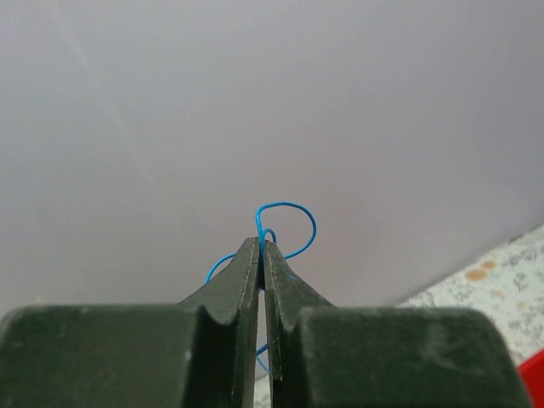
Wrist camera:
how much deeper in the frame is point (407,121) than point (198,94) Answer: By about 9.4 cm.
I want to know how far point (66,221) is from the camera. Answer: Somewhere near 52.6 cm.
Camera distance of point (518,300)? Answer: Maybe 60.0 cm.
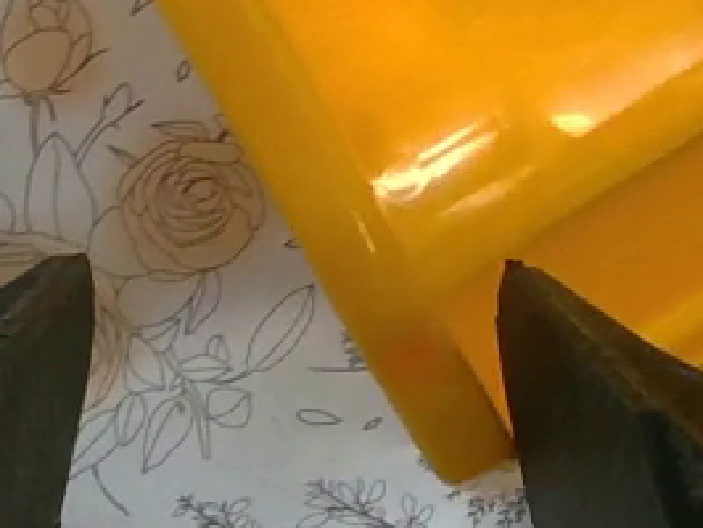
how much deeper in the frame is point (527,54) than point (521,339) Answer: By about 5.2 cm.
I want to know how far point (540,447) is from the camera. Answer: Somewhere near 13.1 cm.
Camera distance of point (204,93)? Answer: Maybe 18.6 cm.
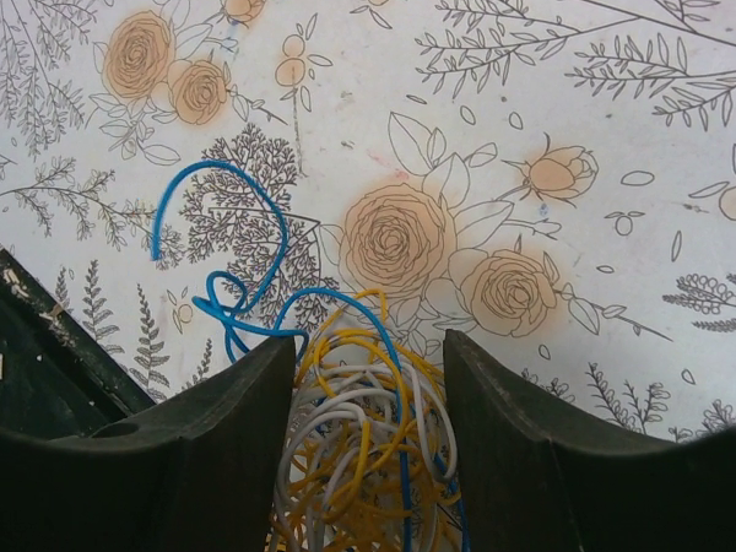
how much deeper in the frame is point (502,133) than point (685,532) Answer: By about 11.4 cm.
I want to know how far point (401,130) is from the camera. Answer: Somewhere near 16.4 cm.
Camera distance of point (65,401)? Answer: Maybe 21.9 cm.
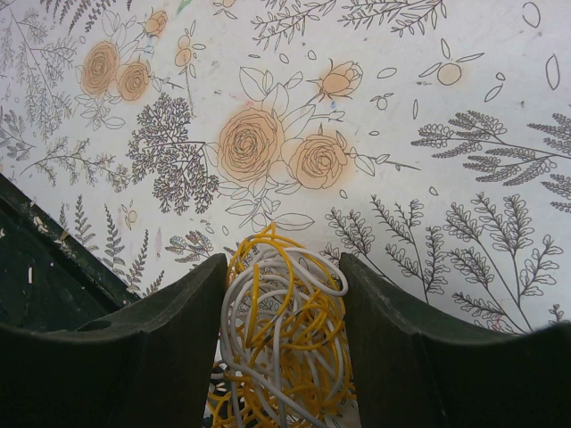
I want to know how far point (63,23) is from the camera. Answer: Somewhere near 27.4 cm.
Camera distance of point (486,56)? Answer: Maybe 13.7 cm.
